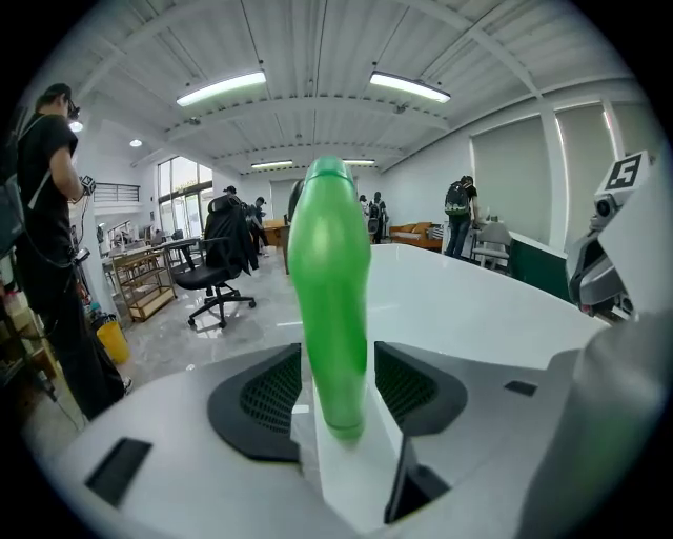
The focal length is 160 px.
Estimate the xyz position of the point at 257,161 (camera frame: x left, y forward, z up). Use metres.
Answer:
(2.339, 3.816, 3.105)

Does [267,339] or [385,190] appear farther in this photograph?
[385,190]

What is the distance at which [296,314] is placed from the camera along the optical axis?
1343mm

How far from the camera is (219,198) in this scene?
4.370ft

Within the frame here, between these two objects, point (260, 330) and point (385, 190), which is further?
point (385, 190)

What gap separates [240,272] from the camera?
54.80 inches

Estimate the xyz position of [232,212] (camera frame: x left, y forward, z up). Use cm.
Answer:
(99.7, 130.7, 53.5)

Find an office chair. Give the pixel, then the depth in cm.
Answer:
(215, 275), 110.2 cm

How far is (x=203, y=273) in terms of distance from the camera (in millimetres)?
1141

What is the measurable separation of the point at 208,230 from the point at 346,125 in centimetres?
339.5

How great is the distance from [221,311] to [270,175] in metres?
5.064

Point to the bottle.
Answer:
(327, 295)

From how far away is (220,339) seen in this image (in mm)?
1003

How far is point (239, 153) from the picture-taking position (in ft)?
10.789

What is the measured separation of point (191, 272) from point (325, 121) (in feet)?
11.512

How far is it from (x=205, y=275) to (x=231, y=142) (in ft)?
12.005

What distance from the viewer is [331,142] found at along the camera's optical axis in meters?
3.505

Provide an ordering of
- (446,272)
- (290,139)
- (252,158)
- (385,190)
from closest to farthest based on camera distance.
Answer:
(446,272), (290,139), (252,158), (385,190)

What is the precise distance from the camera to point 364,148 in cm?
379.6
